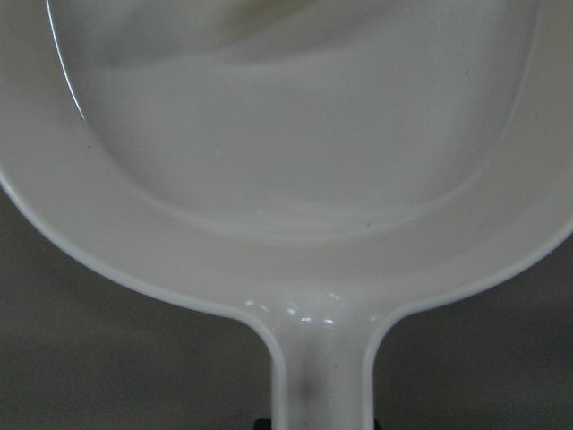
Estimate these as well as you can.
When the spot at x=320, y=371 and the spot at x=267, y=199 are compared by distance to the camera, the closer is the spot at x=320, y=371.
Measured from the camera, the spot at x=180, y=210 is 6.7 inches away.
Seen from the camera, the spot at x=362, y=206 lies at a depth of 7.0 inches.
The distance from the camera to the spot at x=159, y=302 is 7.4 inches.
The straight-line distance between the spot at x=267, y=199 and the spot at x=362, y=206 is 1.6 inches.
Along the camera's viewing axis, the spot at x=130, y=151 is 6.6 inches out.
